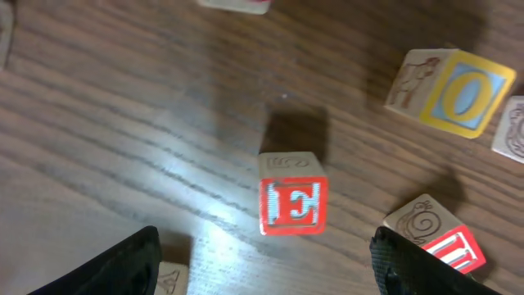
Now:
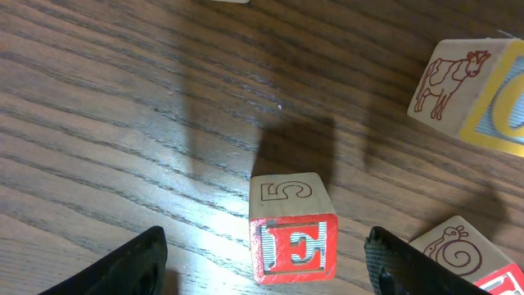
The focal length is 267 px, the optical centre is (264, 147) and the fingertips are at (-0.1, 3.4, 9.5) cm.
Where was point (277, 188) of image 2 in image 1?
[281, 160]
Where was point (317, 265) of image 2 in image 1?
[310, 221]
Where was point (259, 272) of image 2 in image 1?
[265, 225]
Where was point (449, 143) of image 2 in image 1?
[417, 132]
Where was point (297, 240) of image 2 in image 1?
[296, 199]
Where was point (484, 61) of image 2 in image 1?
[436, 65]
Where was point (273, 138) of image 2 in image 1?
[278, 123]
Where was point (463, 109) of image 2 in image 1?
[422, 99]
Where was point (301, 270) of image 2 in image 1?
[298, 224]
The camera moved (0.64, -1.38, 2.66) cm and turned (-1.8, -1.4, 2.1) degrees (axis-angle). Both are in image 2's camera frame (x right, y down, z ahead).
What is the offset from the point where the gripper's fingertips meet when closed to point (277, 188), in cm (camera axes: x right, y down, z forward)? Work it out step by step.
In image 1: (281, 160)
Lens distortion: small
Without the rotation = (281, 160) rotated by (1.8, 1.4, -2.1) degrees = (288, 151)
Disparity in y = 151 - 188 = -37 px
Pixels from centre = 151 - 147 = 4 px
Depth = (focal length * move down - pixels from centre * move ahead) / disparity = (267 * (-1.38) - 4 * 2.66) / (-37) = (-368.46 - 10.64) / (-37) = -379.1 / (-37) = 10.2 cm
Right of the camera = (x - centre x) * depth / focal length = (277 - 264) * 10.2 / 267 = 0.5 cm
Down from the camera = (y - centre y) * depth / focal length = (188 - 147) * 10.2 / 267 = 1.6 cm
Offset = (right, down, depth) - fingertips = (0.5, 1.6, 10.2) - (-0.1, 3.4, 9.5) = (0.6, -1.8, 0.7) cm
Between the fingers? maybe
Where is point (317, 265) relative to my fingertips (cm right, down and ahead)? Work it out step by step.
In image 1: (310, 221)
Lens distortion: small
Without the rotation = (310, 221) rotated by (1.8, 1.4, -2.1) degrees = (319, 211)
Disparity in y = 211 - 265 = -54 px
Pixels from centre = 211 - 147 = 64 px
Depth = (focal length * move down - pixels from centre * move ahead) / disparity = (267 * (-1.38) - 64 * 2.66) / (-54) = (-368.46 - 170.24) / (-54) = -538.7 / (-54) = 10.0 cm
Right of the camera = (x - centre x) * depth / focal length = (317 - 264) * 10.0 / 267 = 2.0 cm
Down from the camera = (y - centre y) * depth / focal length = (265 - 147) * 10.0 / 267 = 4.4 cm
Offset = (right, down, depth) - fingertips = (2.0, 4.4, 10.0) - (-0.1, 3.4, 9.5) = (2.1, 1.0, 0.5) cm
Between the fingers? maybe
